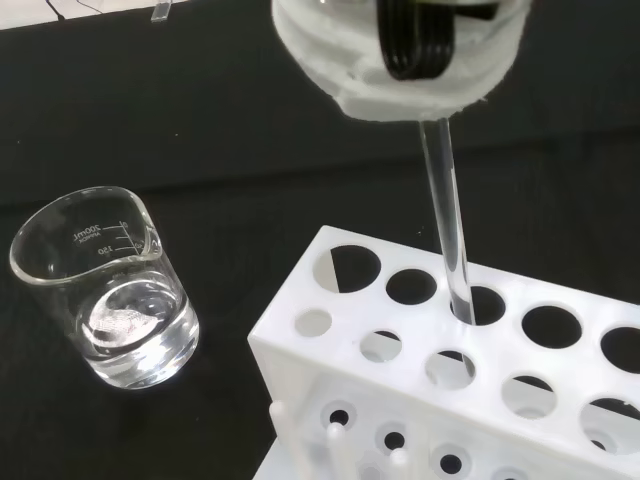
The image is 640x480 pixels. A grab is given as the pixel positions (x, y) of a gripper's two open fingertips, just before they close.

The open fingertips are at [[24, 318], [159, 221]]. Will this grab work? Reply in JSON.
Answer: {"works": true}

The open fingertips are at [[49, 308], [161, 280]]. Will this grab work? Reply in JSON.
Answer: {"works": false, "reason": "too_narrow"}

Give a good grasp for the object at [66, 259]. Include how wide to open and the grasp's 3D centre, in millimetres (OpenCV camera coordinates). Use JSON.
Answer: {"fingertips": [[16, 317], [178, 229]], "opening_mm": 90, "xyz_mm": [-116, 16, 321]}

